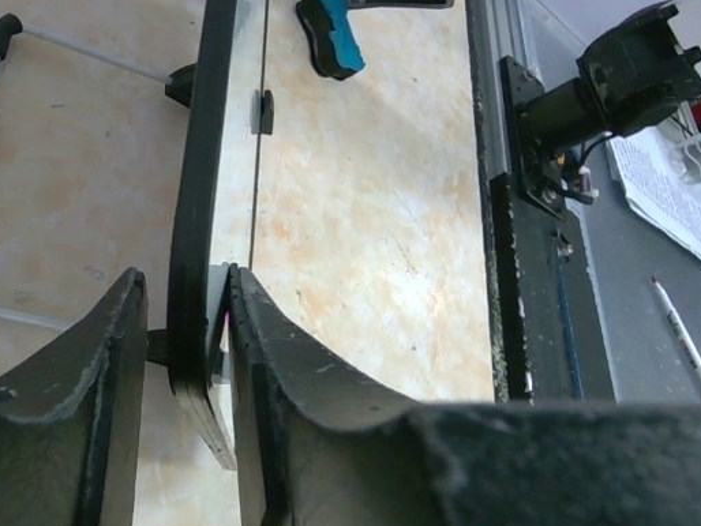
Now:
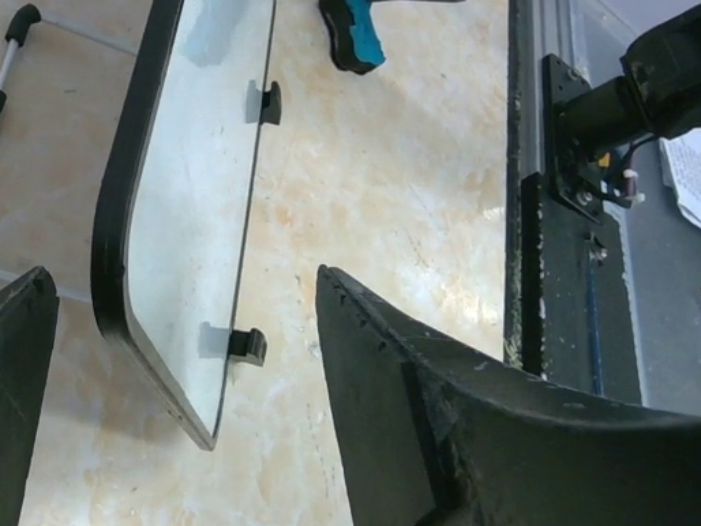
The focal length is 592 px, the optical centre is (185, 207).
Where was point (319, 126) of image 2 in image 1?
[306, 134]
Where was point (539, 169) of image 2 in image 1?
[506, 169]
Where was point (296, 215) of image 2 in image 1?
[292, 228]
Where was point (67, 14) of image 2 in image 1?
[48, 23]
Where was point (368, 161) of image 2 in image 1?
[354, 168]
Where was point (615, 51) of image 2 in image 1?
[562, 52]
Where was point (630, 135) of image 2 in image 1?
[588, 134]
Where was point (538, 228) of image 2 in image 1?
[510, 227]
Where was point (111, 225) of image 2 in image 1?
moved
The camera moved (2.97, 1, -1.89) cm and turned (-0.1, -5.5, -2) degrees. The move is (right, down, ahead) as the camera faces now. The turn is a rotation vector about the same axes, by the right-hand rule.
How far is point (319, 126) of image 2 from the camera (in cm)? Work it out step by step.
Match in image 1: (306, 134)
Lens distortion: small
Corrected for the turn = (306, 134) rotated by (0.1, 5.5, 2) degrees = (369, 136)
Parallax in x = 369 − 319 = 50 px
Pixels from centre = 369 − 185 = 184 px
Depth = (focal length × move right − pixels from centre × move ahead) / parallax = (592 × 2.97 − 184 × (-1.89)) / 50 = (1758.24 − (-347.76)) / 50 = 2106 / 50 = 42.1 cm
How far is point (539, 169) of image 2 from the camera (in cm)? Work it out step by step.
Match in image 1: (506, 169)
Lens distortion: small
Corrected for the turn = (506, 169) rotated by (0.1, 5.5, 2) degrees = (585, 179)
Parallax in x = 585 − 539 = 46 px
Pixels from centre = 585 − 185 = 400 px
Depth = (focal length × move right − pixels from centre × move ahead) / parallax = (592 × 2.97 − 400 × (-1.89)) / 46 = (1758.24 − (-756)) / 46 = 2514.24 / 46 = 54.7 cm
